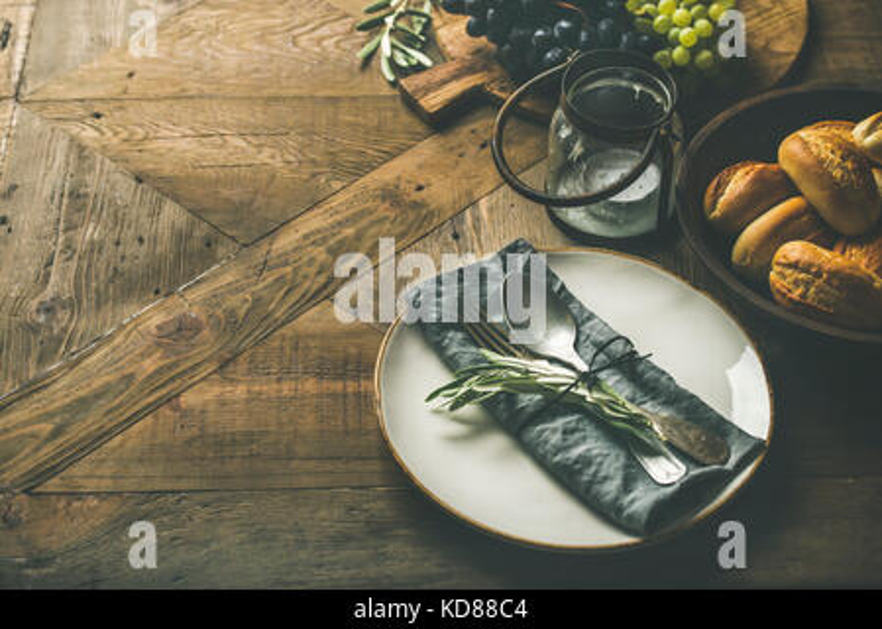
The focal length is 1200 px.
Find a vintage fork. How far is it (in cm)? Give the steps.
Location: (637, 449)
Edges: (464, 323), (680, 478)
Size in pixels = sqrt((680 - 464)^2 + (478 - 323)^2) = 266 px
Actual size: about 17.9 cm
Distance from the camera = focal length * actual size / size in pixels = 1200 * 17.9 / 266 = 80.8 cm
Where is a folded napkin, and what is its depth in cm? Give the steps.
Location: (572, 425)
Edges: (423, 284), (702, 504)
Size in pixels = sqrt((702 - 423)^2 + (504 - 284)^2) = 355 px
Actual size: about 24.3 cm
Distance from the camera = focal length * actual size / size in pixels = 1200 * 24.3 / 355 = 82.1 cm
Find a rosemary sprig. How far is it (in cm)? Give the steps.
Location: (543, 386)
Edges: (456, 374), (651, 421)
Size in pixels = sqrt((651 - 456)^2 + (421 - 374)^2) = 201 px
Actual size: about 14.0 cm
Distance from the camera = focal length * actual size / size in pixels = 1200 * 14.0 / 201 = 83.6 cm
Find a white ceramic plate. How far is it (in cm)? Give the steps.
Location: (505, 470)
Edges: (407, 470), (745, 333)
Size in pixels = sqrt((745 - 407)^2 + (470 - 333)^2) = 365 px
Actual size: about 25.6 cm
Distance from the camera = focal length * actual size / size in pixels = 1200 * 25.6 / 365 = 84.2 cm
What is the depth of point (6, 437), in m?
0.883
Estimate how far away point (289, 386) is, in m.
0.901
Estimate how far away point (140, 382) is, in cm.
90.7
